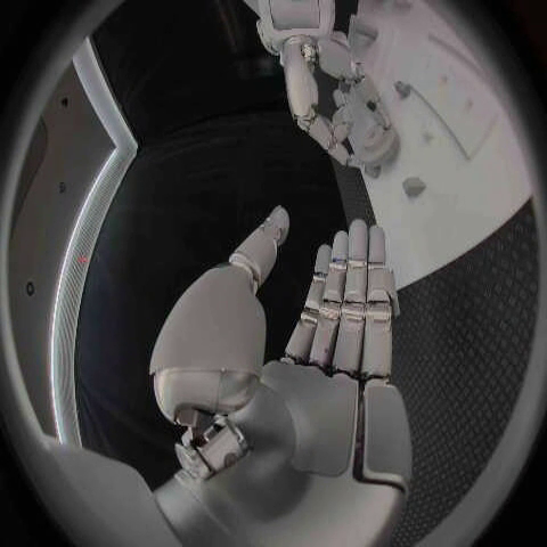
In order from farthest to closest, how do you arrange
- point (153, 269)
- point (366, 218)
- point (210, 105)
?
point (210, 105), point (153, 269), point (366, 218)

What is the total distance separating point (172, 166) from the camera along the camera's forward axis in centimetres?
68.0

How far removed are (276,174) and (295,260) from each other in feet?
1.220

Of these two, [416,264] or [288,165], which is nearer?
[416,264]

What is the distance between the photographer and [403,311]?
0.568ft

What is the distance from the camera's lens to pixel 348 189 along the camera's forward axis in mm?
336

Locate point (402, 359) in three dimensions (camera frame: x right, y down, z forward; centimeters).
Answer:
(17.8, 9.6, 16.8)

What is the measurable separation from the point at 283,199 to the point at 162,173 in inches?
26.47

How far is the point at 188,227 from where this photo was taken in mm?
600

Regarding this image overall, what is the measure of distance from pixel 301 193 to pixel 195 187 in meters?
0.508

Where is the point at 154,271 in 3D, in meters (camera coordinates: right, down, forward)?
(-0.499, -0.009, 0.537)

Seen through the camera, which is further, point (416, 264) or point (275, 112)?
point (275, 112)

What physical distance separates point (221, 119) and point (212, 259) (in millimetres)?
826

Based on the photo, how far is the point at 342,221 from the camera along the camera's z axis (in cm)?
66.1

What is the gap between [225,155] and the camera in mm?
727

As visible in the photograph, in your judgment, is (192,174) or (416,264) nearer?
(416,264)

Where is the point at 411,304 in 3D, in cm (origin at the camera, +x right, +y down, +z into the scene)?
(17.3, 3.1, 15.7)

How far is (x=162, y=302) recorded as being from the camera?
1.682 feet

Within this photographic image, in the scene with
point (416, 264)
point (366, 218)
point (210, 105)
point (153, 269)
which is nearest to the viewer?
point (416, 264)

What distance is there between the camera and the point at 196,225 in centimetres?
60.6

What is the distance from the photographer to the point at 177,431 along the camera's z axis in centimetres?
40.7

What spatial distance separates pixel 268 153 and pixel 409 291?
2.746 ft

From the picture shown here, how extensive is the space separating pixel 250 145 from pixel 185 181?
1.264ft
